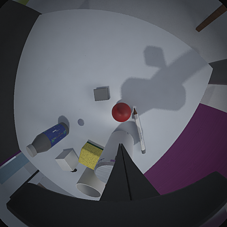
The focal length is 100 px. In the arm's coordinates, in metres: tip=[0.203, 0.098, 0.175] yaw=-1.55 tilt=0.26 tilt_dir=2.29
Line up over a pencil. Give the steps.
Pencil: at (139, 131)
Where the gripper would land: (125, 124)
Offset right in the image: about 0.034 m
Offset up in the image: about -0.013 m
Image right, in the arm's axes = (cos(yaw), sin(yaw)) = (cos(-1.55), sin(-1.55)) = (0.021, -1.000)
Image up, in the arm's axes = (-sin(yaw), cos(yaw)) = (1.000, 0.021)
Move = offset right * image right + offset up * image up = 0.034 * (0.021, -1.000) + (-0.013) * (1.000, 0.021) = (-0.012, -0.034) m
Goal = tip + move = (0.203, 0.098) + (-0.012, -0.034) = (0.191, 0.064) m
Length of the move = sqrt((-0.012)^2 + (-0.034)^2) = 0.036 m
Already lined up (within 0.02 m)? 0.036 >= 0.02, so no
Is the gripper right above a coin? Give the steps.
Coin: at (80, 122)
Where the gripper would land: (125, 124)
Offset right in the image: about -0.125 m
Offset up in the image: about -0.002 m
Image right, in the arm's axes = (cos(yaw), sin(yaw)) = (cos(-1.55), sin(-1.55)) = (0.021, -1.000)
Image up, in the arm's axes = (-sin(yaw), cos(yaw)) = (1.000, 0.021)
Move = offset right * image right + offset up * image up = -0.125 * (0.021, -1.000) + (-0.002) * (1.000, 0.021) = (-0.005, 0.125) m
Goal = tip + move = (0.203, 0.098) + (-0.005, 0.125) = (0.198, 0.223) m
Length of the move = sqrt((-0.005)^2 + 0.125^2) = 0.125 m
Lined up (within 0.02 m)? 0.125 >= 0.02, so no
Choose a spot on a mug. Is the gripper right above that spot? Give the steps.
Mug: at (91, 182)
Where the gripper would land: (125, 124)
Offset right in the image: about -0.086 m
Offset up in the image: about -0.172 m
Image right, in the arm's axes = (cos(yaw), sin(yaw)) = (cos(-1.55), sin(-1.55)) = (0.021, -1.000)
Image up, in the arm's axes = (-sin(yaw), cos(yaw)) = (1.000, 0.021)
Move = offset right * image right + offset up * image up = -0.086 * (0.021, -1.000) + (-0.172) * (1.000, 0.021) = (-0.174, 0.082) m
Goal = tip + move = (0.203, 0.098) + (-0.174, 0.082) = (0.029, 0.180) m
Length of the move = sqrt((-0.174)^2 + 0.082^2) = 0.192 m
Lined up (within 0.02 m)? 0.192 >= 0.02, so no
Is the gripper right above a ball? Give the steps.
Ball: at (121, 112)
Where the gripper would land: (125, 124)
Offset right in the image: about -0.006 m
Offset up in the image: about 0.041 m
Image right, in the arm's axes = (cos(yaw), sin(yaw)) = (cos(-1.55), sin(-1.55)) = (0.021, -1.000)
Image up, in the arm's axes = (-sin(yaw), cos(yaw)) = (1.000, 0.021)
Move = offset right * image right + offset up * image up = -0.006 * (0.021, -1.000) + 0.041 * (1.000, 0.021) = (0.041, 0.007) m
Goal = tip + move = (0.203, 0.098) + (0.041, 0.007) = (0.244, 0.105) m
Length of the move = sqrt(0.041^2 + 0.007^2) = 0.042 m
Lined up (within 0.02 m)? 0.042 >= 0.02, so no
